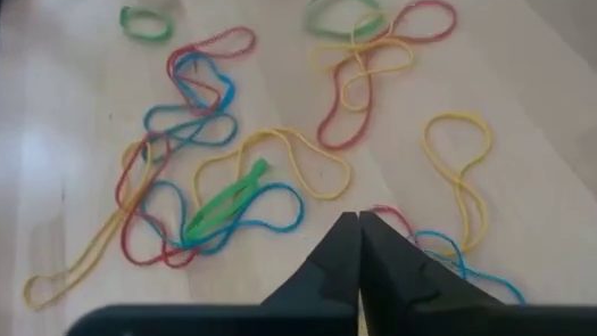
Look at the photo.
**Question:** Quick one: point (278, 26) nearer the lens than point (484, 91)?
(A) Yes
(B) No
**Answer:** B

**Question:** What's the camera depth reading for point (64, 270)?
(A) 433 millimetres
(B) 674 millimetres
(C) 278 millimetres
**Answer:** C

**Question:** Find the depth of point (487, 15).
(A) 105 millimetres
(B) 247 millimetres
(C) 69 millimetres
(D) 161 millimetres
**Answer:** B

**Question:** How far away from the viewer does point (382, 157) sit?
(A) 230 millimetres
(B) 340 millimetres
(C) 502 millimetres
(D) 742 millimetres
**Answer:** A

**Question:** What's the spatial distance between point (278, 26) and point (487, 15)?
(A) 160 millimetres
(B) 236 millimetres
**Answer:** A

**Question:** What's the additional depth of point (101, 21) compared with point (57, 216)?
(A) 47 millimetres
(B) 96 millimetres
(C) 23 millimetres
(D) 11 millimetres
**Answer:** B

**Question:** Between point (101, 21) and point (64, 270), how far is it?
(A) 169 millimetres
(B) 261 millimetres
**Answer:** B

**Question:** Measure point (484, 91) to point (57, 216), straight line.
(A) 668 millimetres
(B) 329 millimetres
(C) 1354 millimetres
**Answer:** B

